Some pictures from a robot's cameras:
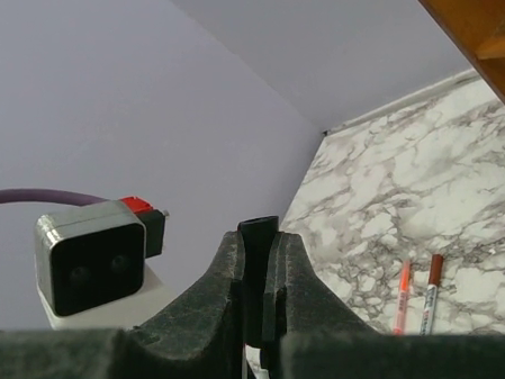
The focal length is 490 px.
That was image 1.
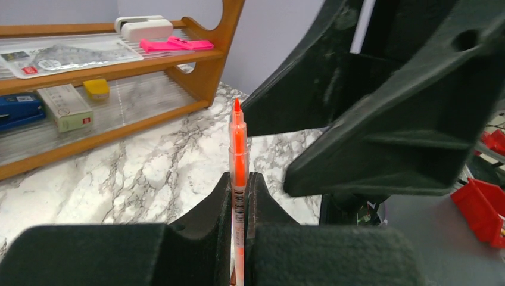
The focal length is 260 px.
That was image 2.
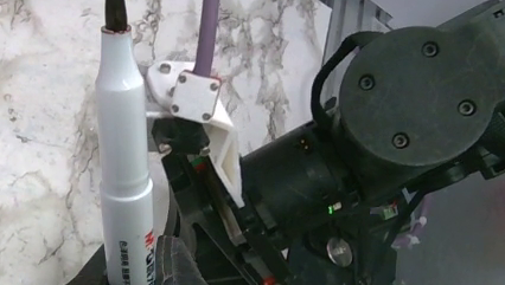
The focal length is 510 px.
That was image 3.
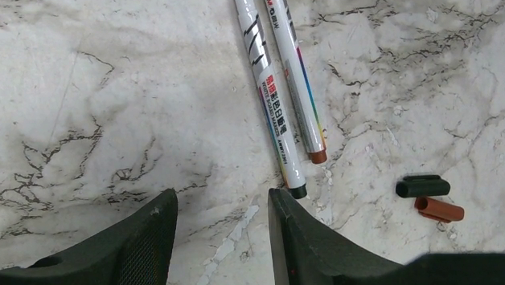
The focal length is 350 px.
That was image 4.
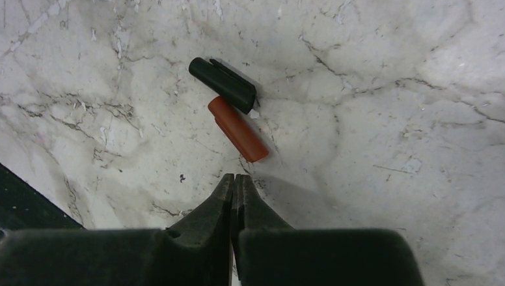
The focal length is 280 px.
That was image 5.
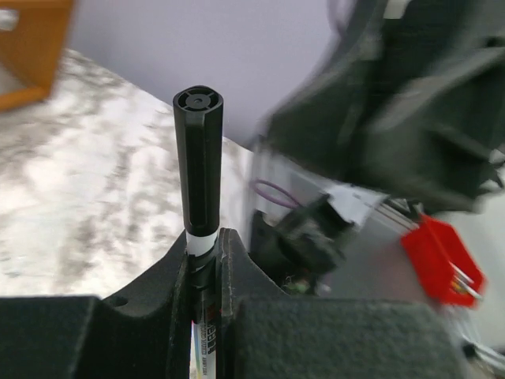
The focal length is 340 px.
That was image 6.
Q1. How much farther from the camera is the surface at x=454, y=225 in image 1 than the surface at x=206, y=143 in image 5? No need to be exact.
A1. 15 inches

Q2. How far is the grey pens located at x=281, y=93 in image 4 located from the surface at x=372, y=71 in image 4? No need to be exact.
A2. 3 inches

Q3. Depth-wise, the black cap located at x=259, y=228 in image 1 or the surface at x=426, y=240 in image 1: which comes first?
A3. the black cap located at x=259, y=228 in image 1

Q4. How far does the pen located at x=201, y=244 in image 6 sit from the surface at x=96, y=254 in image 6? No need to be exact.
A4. 12 inches

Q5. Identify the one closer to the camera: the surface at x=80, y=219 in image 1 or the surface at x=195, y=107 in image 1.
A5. the surface at x=80, y=219 in image 1

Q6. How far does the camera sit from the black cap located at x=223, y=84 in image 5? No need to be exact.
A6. 6 inches

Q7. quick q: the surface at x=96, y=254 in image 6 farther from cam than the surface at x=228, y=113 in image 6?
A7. no

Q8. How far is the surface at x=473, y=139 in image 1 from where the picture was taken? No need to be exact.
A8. 25 inches

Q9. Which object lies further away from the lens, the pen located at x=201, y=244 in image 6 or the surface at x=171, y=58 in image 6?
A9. the surface at x=171, y=58 in image 6

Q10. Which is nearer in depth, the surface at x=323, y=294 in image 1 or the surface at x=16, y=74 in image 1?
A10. the surface at x=323, y=294 in image 1

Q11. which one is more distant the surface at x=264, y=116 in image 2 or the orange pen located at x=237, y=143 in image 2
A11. the surface at x=264, y=116 in image 2

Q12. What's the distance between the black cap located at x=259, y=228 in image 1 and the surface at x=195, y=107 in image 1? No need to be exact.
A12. 32 inches

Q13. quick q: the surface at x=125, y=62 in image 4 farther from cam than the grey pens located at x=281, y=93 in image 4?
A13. no

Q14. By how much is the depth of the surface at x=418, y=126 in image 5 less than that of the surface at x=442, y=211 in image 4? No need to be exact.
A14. 5 inches

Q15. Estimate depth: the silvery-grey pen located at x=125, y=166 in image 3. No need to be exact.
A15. 3 inches

